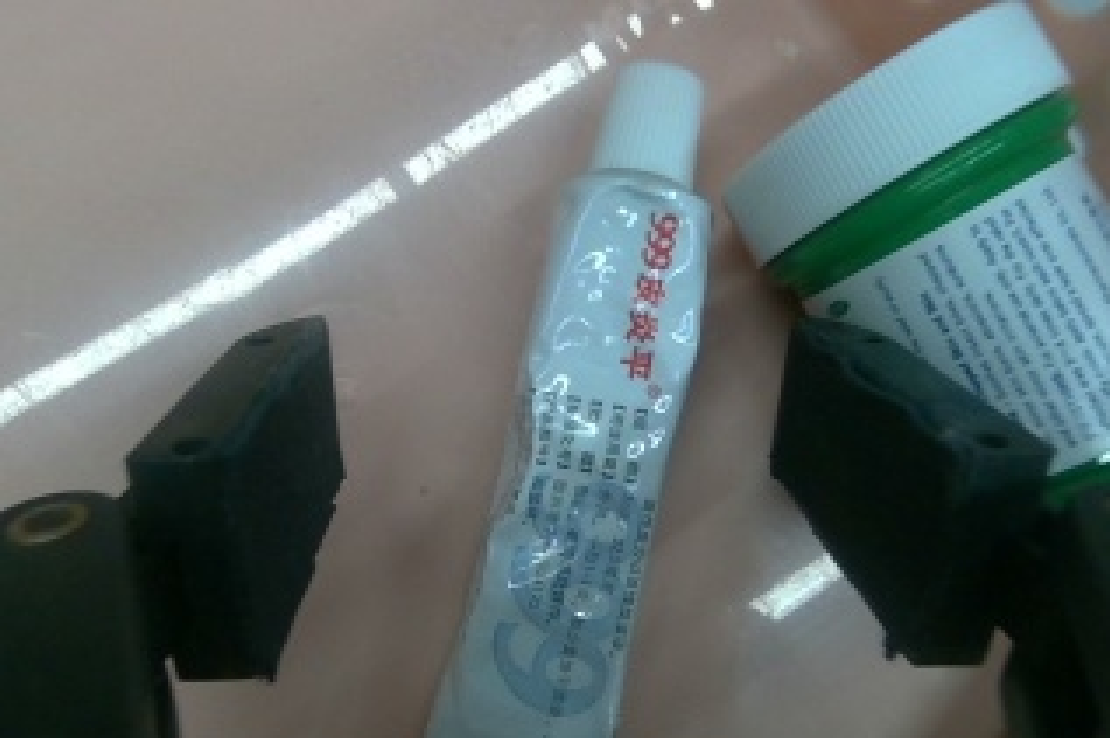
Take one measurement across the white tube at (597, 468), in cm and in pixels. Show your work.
Real size ≈ 2.1 cm
Edges: (508, 444), (660, 485)
Size in the image = √((660 − 508)² + (485 − 444)²) = 157 px
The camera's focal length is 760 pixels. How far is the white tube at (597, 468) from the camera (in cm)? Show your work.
Distance = focal length × real size / size in the image = 760 × 2.1 / 157 = 10.2 cm
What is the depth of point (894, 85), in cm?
8.0
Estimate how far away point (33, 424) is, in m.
0.111
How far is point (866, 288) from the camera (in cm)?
9.0
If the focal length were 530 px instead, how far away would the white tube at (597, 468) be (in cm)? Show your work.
Distance = focal length × real size / size in the image = 530 × 2.1 / 157 = 7.1 cm
